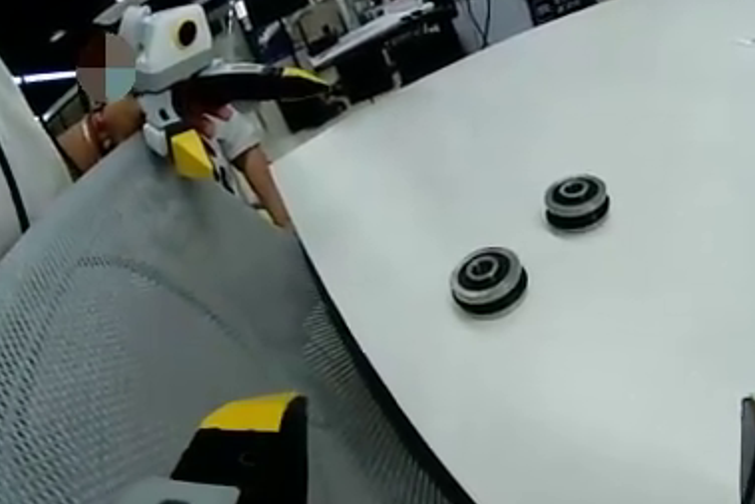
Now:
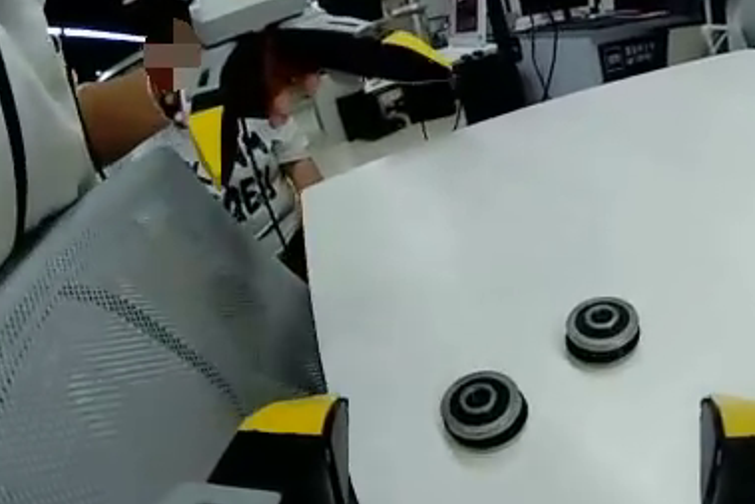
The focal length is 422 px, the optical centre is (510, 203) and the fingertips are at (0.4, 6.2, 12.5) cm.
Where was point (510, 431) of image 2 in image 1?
[513, 293]
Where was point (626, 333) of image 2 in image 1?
[596, 199]
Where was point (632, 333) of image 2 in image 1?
[602, 199]
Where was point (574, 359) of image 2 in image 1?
[554, 228]
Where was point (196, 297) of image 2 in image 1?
[196, 260]
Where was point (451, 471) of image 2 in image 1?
[466, 340]
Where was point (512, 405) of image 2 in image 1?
[513, 270]
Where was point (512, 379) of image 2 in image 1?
[510, 250]
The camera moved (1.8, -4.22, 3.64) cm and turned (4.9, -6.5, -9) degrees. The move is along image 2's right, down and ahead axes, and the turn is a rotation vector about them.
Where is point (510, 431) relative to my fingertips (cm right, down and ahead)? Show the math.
In image 1: (513, 293)
Lens distortion: too large to triangulate
Estimated depth ≈ 18.5 cm
Right of the camera ≈ 0.0 cm
Down from the camera ≈ 11.1 cm
From the fingertips = (right, down, depth) - fingertips = (0.0, 11.1, 18.5) - (0.4, 6.2, 12.5) = (-0.4, 4.9, 6.0) cm
Between the fingers? no
